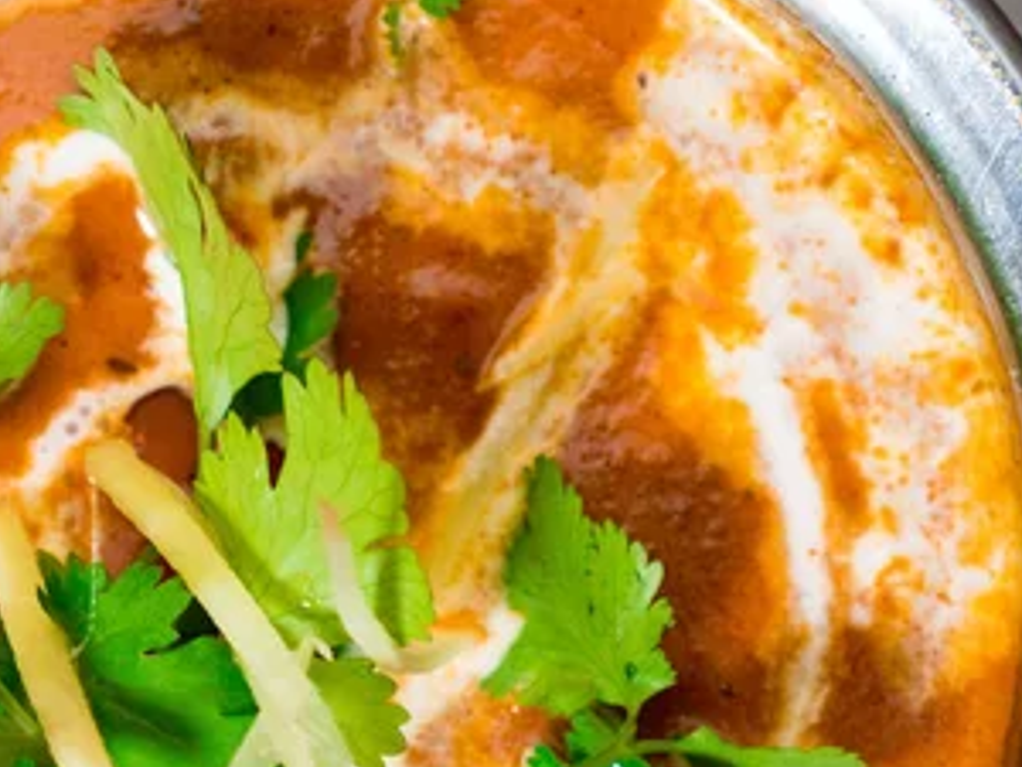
Work out how long the cilantro sprig near <189, 240> is. The actual length of the cilantro sprig near <189, 240> is close to 2.6 centimeters.
